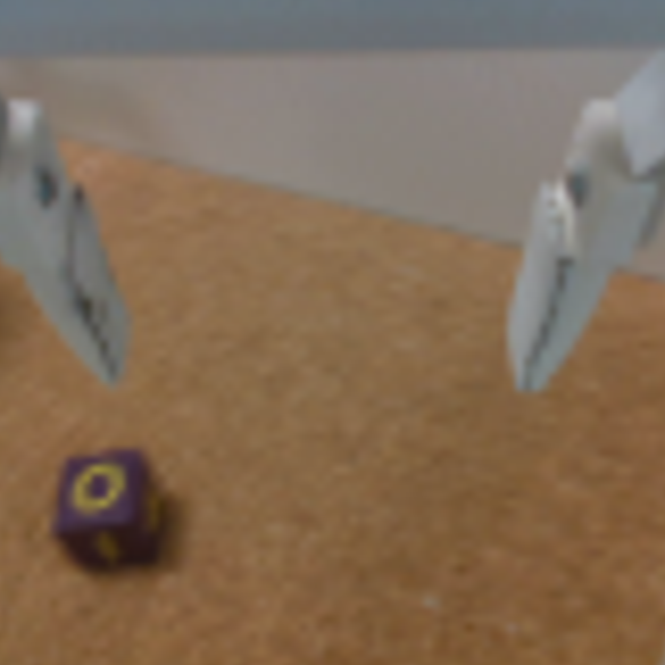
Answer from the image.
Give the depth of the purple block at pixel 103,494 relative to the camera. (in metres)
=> Approx. 0.360m
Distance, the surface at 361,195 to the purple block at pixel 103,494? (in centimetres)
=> Approx. 22.7cm
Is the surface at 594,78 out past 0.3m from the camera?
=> Yes
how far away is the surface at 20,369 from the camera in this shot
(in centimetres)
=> Approx. 44.9cm
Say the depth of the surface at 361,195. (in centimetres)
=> Approx. 49.6cm
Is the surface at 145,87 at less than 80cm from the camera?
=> Yes
